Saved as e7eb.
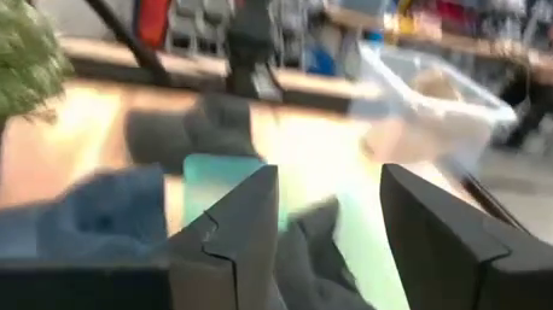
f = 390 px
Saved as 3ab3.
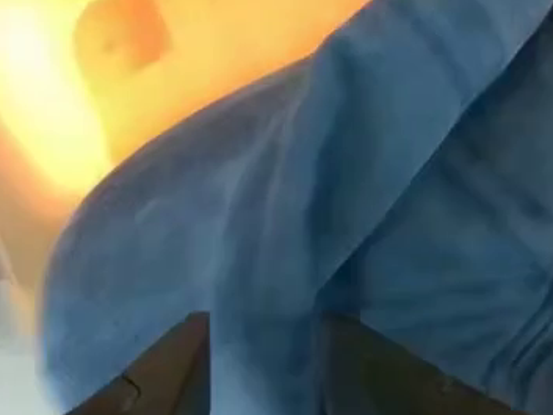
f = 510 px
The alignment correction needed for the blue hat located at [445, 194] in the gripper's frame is 4.7 centimetres right and 2.4 centimetres up.
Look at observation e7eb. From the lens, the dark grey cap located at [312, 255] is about 37.7 centimetres away.
